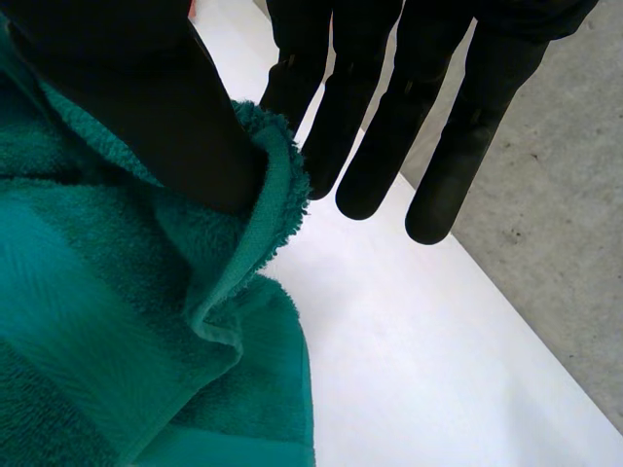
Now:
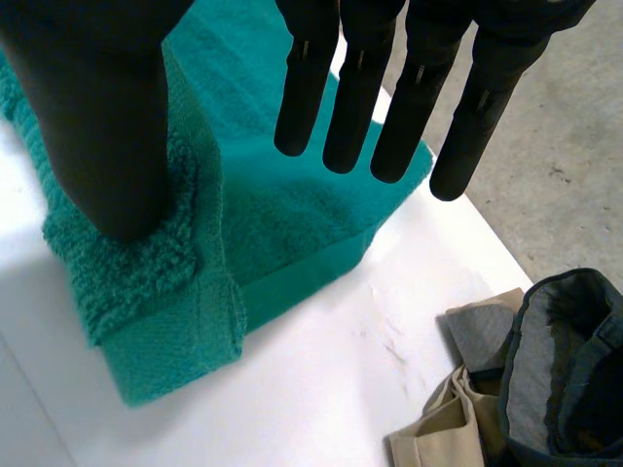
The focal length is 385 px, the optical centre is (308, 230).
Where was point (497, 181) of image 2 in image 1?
[579, 339]
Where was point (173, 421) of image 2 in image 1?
out of view
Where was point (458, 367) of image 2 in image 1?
out of view
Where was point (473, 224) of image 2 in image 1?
[561, 386]
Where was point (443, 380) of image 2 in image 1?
out of view
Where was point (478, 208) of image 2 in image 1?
[561, 361]
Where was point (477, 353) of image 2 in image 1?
out of view
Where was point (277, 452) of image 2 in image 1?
out of view
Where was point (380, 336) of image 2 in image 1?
out of view
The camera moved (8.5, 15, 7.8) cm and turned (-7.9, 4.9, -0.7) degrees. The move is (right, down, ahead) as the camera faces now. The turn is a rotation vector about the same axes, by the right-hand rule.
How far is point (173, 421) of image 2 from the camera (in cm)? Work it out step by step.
Same point in image 1: out of view, so can't triangulate
Depth by eye ≈ 13.7 cm
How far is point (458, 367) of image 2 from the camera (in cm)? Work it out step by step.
Same point in image 1: out of view, so can't triangulate
Depth by eye ≈ 25.8 cm
